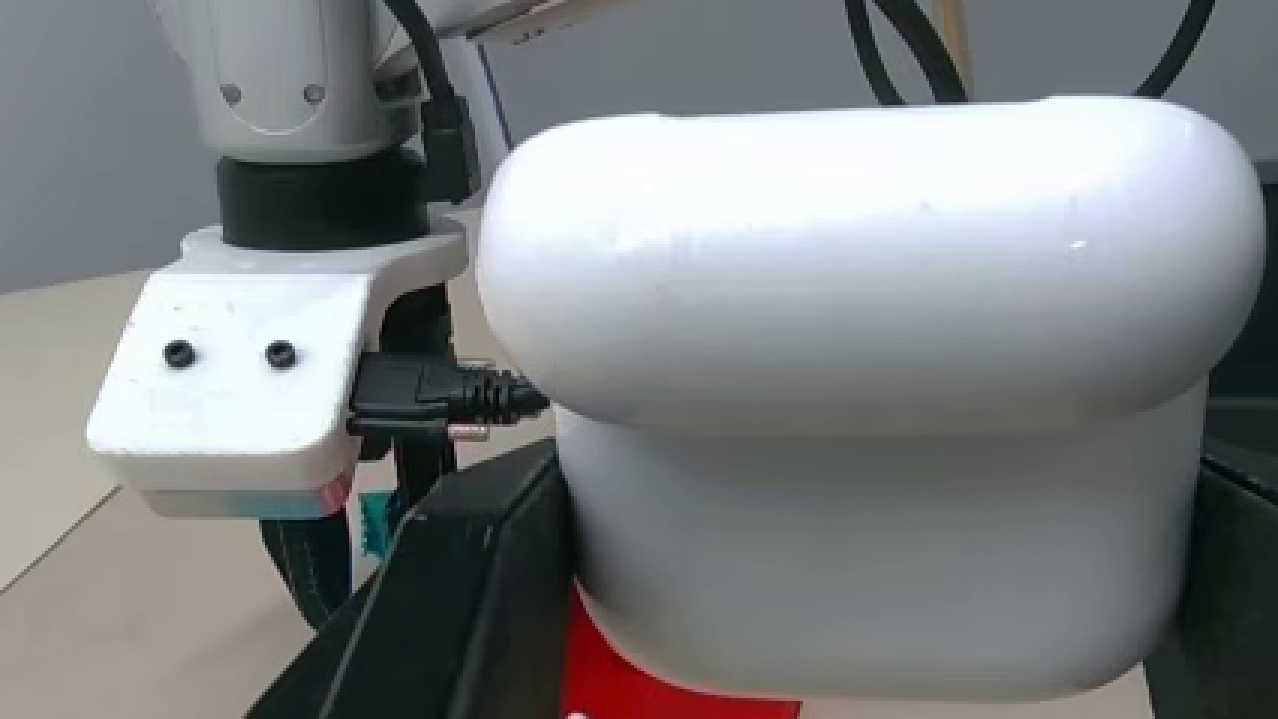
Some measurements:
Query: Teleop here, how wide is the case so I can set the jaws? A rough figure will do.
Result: 0.05 m.
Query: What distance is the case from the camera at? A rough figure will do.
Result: 0.08 m.
